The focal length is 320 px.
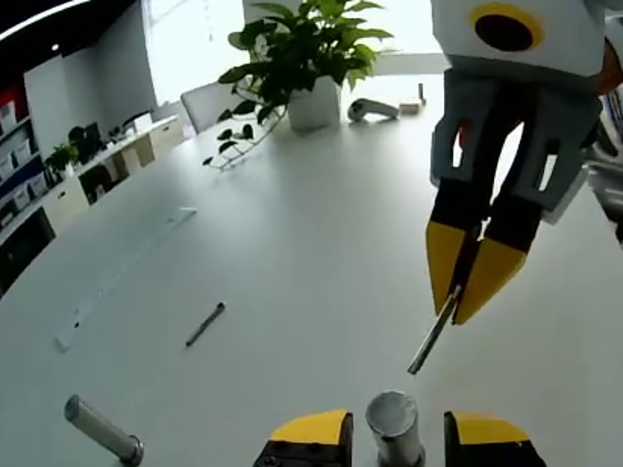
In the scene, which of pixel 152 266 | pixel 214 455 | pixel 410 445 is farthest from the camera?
pixel 152 266

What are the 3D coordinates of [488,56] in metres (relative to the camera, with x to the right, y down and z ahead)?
(0.070, -0.080, 0.109)

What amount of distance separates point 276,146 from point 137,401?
0.589 m

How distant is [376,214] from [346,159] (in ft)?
0.661

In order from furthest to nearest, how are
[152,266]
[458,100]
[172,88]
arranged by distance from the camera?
[172,88], [152,266], [458,100]

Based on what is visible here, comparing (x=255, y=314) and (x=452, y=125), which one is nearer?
(x=452, y=125)

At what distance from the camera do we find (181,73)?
3.265m

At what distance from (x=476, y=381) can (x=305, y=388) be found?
0.111 metres

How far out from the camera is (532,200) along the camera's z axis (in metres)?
0.115

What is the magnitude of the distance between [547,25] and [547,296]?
0.677 feet

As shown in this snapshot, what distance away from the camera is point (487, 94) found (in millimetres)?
129

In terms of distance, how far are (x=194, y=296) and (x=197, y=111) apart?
4.582ft

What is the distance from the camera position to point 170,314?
292 millimetres

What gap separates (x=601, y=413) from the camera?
10.8 cm

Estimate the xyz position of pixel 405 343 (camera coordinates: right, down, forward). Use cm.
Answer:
(6.3, 7.5, 20.3)

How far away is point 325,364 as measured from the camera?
0.673 feet

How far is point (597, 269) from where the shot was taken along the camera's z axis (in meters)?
0.201

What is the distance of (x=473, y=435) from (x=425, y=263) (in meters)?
0.203

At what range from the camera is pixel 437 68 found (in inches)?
77.49

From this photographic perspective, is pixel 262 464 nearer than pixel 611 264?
Yes

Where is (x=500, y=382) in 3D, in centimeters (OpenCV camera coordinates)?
(11.2, 9.1, 15.5)

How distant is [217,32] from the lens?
277.9cm

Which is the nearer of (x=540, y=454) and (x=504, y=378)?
(x=540, y=454)
